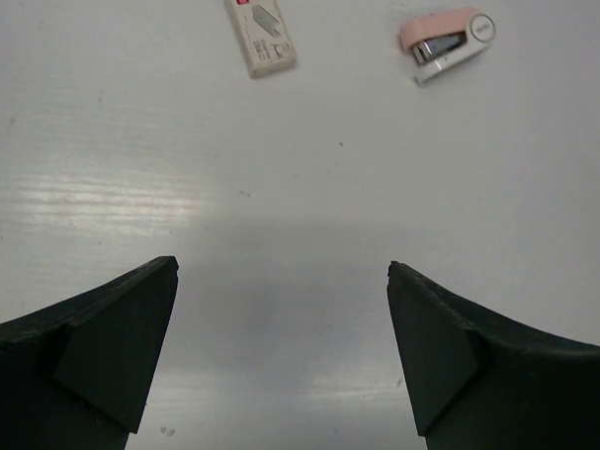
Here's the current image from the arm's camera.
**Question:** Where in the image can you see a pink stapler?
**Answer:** x=449, y=43

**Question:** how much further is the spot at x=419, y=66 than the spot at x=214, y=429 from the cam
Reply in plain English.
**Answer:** About 4.0 cm.

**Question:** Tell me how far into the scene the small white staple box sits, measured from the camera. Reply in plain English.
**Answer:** It's 24.8 cm away.

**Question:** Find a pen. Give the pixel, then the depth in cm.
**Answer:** I can't answer that: there isn't a pen in the photo.

